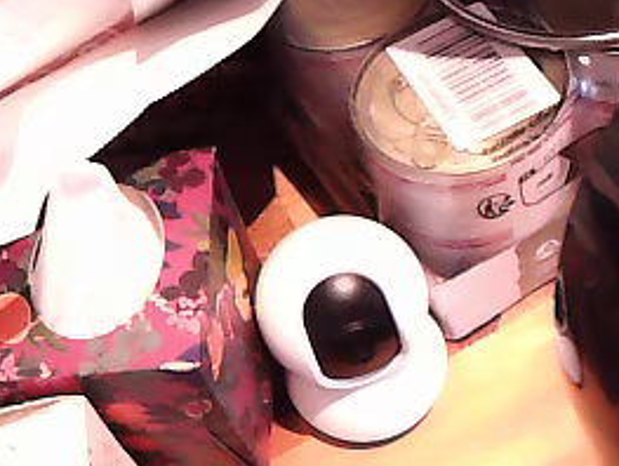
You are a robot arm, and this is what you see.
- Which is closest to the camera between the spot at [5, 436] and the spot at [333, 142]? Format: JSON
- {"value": "spot at [5, 436]"}
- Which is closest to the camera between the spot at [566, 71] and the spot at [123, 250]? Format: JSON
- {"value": "spot at [123, 250]"}
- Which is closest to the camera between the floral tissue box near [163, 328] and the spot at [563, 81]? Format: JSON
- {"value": "floral tissue box near [163, 328]"}
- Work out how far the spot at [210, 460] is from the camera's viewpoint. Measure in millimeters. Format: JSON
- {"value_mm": 503}
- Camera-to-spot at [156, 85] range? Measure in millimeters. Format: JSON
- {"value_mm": 449}
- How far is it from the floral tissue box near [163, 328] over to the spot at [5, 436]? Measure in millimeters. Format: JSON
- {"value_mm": 75}
